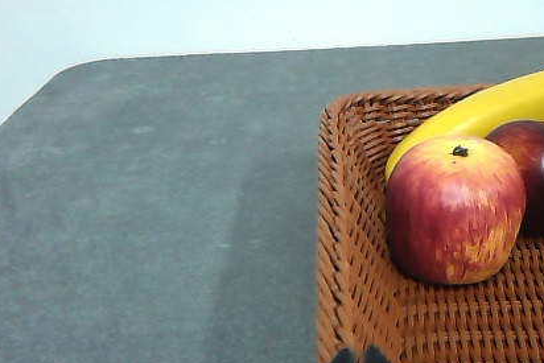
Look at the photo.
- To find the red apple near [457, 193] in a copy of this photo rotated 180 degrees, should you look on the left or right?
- Left
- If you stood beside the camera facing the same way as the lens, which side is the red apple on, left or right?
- Right
